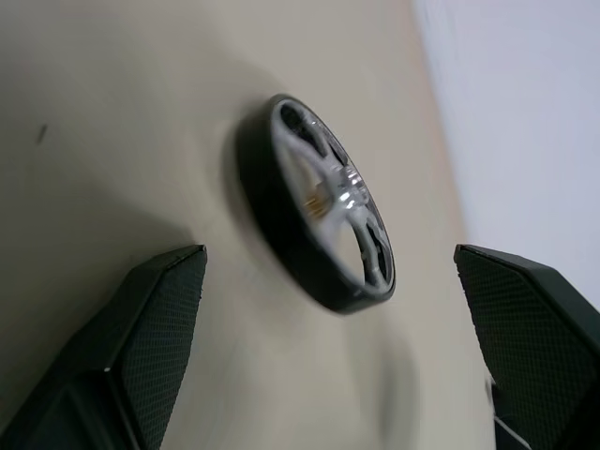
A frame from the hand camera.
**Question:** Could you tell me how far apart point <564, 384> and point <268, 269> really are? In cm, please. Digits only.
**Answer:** 8.7

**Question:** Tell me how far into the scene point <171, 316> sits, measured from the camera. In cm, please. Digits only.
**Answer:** 7.4

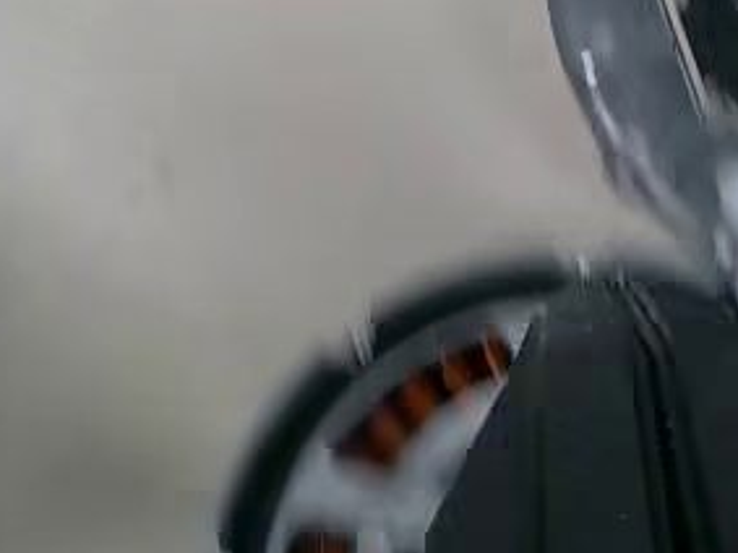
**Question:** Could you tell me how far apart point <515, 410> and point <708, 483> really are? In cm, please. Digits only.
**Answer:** 1.6

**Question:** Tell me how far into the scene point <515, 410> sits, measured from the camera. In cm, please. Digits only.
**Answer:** 7.5

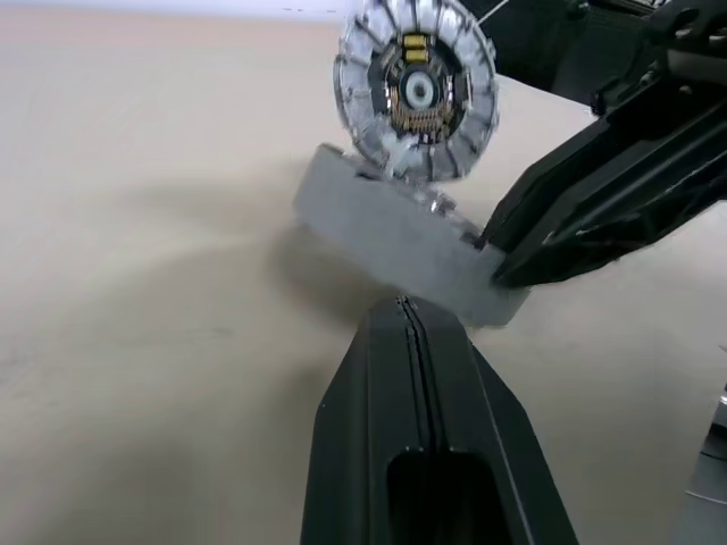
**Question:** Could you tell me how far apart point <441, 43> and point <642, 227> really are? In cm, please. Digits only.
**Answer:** 8.6

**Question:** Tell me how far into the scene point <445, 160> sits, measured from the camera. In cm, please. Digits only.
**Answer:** 15.8

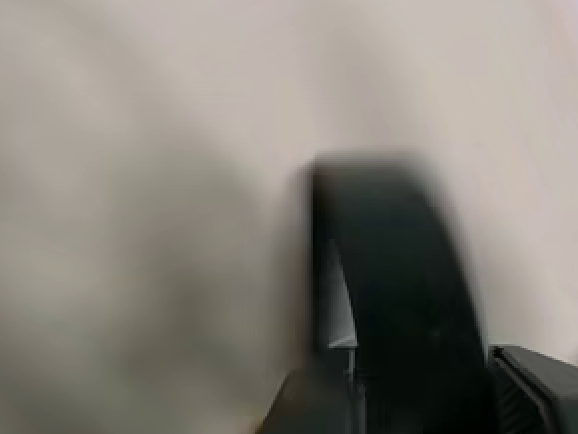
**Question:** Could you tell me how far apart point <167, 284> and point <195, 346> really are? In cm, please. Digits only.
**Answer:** 1.3

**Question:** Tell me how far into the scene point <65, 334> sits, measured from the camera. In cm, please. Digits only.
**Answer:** 13.2

